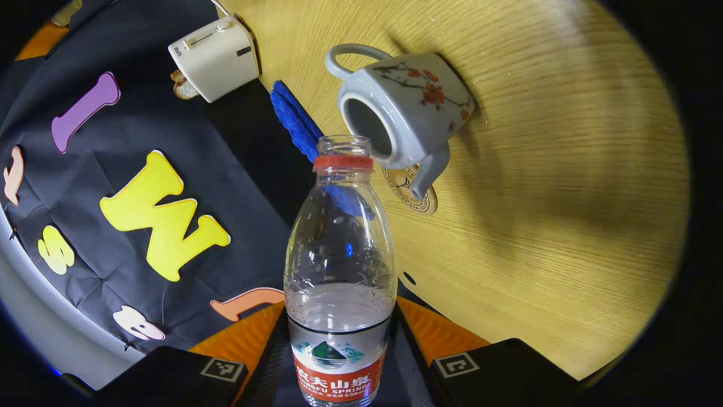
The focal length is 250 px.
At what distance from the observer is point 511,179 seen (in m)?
0.133

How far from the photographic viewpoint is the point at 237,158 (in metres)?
0.523

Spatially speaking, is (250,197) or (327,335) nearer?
(327,335)

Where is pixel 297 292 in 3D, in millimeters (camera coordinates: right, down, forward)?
(-29, 47, 101)

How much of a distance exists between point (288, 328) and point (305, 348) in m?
0.018

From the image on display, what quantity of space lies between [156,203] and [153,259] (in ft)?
0.651

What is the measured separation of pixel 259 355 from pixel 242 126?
0.585m

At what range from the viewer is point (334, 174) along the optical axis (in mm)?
102

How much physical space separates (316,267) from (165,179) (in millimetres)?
610

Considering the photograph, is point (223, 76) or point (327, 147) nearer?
point (327, 147)

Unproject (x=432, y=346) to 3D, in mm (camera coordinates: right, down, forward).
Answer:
(32, 70, 84)

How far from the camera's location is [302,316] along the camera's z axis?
9.8 centimetres

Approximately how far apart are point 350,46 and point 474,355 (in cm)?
18.5

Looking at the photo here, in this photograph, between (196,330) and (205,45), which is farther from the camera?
(196,330)

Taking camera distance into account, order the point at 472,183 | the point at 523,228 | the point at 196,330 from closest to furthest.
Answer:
the point at 523,228
the point at 472,183
the point at 196,330

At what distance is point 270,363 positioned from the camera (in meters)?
0.075

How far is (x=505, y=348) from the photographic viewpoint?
0.220 feet

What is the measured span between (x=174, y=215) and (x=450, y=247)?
634mm

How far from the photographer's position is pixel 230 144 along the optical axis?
1.669ft

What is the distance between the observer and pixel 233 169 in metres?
0.524

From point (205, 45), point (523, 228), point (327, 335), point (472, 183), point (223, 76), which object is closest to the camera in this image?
point (327, 335)

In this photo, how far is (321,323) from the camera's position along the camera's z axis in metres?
0.095

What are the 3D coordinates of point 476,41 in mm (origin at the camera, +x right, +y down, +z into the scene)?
(60, -90, 82)
